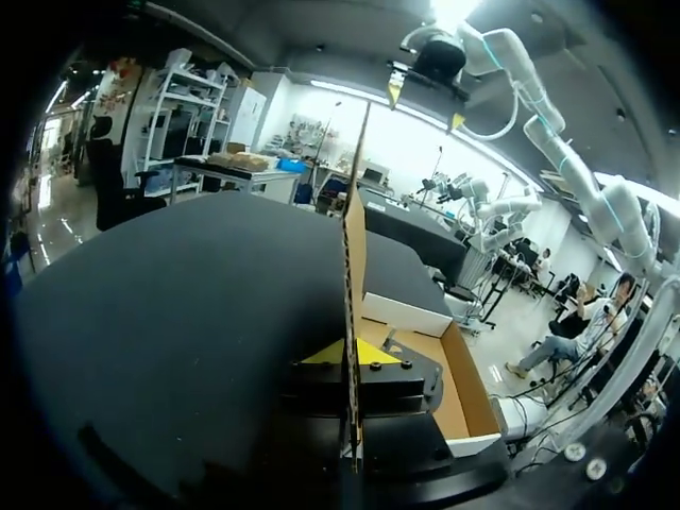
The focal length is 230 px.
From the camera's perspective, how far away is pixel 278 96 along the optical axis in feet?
11.48

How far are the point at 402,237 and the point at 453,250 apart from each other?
32.2cm

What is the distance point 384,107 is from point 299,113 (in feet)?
6.10

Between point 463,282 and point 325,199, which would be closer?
point 463,282

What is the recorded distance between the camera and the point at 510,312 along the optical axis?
8.504ft

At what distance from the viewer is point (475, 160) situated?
4175 mm

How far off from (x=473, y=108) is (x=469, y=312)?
4086 mm

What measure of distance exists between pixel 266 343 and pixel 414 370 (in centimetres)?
18.6

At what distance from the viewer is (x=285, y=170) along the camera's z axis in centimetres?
180.1

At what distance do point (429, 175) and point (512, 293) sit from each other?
9.857 ft

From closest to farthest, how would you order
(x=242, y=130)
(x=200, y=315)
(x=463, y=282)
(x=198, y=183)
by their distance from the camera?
(x=200, y=315) < (x=463, y=282) < (x=198, y=183) < (x=242, y=130)

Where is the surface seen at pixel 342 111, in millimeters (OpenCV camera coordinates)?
(-155, -3270, 4019)

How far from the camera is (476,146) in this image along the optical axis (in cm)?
389.8

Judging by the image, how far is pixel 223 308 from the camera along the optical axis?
23.5 cm

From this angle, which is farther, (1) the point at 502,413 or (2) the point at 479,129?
(2) the point at 479,129

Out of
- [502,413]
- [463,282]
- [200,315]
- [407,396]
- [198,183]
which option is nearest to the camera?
[407,396]

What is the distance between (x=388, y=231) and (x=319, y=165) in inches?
139.81

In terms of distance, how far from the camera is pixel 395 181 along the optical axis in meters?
4.51

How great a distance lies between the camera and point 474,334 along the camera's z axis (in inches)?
70.37

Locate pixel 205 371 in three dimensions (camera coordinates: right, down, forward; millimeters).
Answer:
(-132, 99, 156)

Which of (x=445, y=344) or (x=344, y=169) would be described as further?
(x=344, y=169)

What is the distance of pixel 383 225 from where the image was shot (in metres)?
1.16

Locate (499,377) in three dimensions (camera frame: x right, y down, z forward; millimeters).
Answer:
(1197, 917, 1316)
